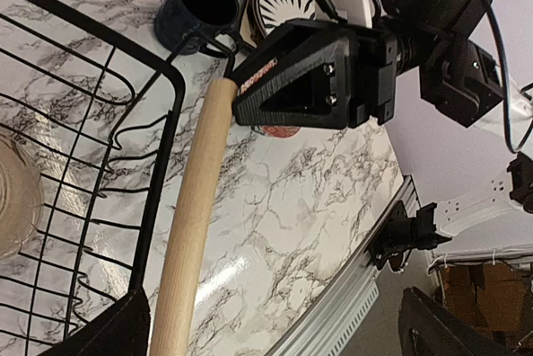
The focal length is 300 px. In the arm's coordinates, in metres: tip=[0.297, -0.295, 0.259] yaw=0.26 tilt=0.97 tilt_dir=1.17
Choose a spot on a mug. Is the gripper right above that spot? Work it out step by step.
Mug: at (202, 4)
Going straight down, the gripper lands at: (197, 288)
Gap right in the picture: about 0.065 m
Gap up in the picture: about 0.325 m
Picture right, in the arm's axes = (cos(yaw), sin(yaw)) = (cos(0.26), sin(0.26)) = (0.966, 0.257)
Picture up, in the arm's axes = (-sin(yaw), cos(yaw)) = (-0.257, 0.966)
Move = gap right * picture right + gap up * picture up = 0.065 * (0.966, 0.257) + 0.325 * (-0.257, 0.966) = (-0.021, 0.331) m
Goal = tip + move = (0.297, -0.295) + (-0.021, 0.331) = (0.276, 0.036) m
Length of the move = sqrt((-0.021)^2 + 0.331^2) = 0.332 m
Lined up (within 0.02 m)? 0.332 >= 0.02, so no
